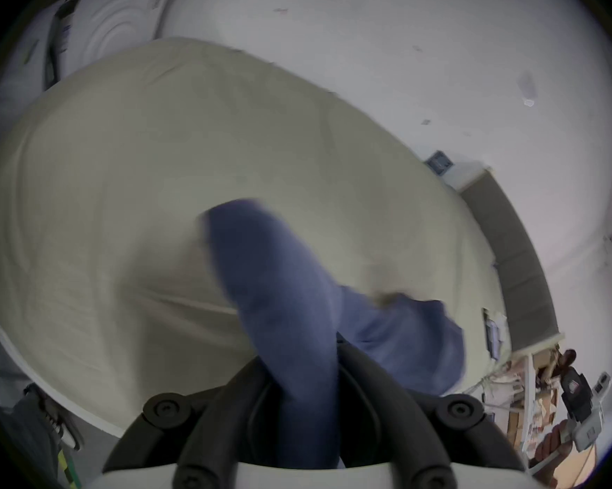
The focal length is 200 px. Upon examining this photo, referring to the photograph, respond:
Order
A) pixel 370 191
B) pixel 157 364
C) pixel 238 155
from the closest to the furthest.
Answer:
1. pixel 157 364
2. pixel 238 155
3. pixel 370 191

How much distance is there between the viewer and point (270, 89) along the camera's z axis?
1.535 feet

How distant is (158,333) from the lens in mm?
133

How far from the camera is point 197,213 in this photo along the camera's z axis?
7.92 inches

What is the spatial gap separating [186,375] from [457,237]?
0.83m

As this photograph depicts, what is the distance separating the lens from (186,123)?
25.1 centimetres

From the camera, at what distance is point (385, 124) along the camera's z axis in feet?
3.02

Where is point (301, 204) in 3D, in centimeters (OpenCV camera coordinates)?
(-0.6, -5.7, 28.1)

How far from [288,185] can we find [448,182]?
1.40 meters

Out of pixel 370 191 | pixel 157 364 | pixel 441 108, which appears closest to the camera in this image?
pixel 157 364

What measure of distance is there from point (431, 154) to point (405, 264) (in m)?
1.09

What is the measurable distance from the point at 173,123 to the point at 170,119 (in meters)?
0.02

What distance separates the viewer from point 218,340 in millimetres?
157

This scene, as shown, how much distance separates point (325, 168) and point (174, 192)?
0.27 m

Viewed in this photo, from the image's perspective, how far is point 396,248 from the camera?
345mm

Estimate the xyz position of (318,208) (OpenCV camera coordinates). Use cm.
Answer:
(1.9, -5.4, 29.4)

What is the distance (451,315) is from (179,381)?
485 millimetres

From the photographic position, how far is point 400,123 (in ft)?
2.96

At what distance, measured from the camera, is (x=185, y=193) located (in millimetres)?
203

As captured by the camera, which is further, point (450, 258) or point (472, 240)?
point (472, 240)

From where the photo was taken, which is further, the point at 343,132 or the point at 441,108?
the point at 441,108

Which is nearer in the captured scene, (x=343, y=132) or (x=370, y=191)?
(x=370, y=191)

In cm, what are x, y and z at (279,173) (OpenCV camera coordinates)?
(-4.1, -11.0, 29.2)
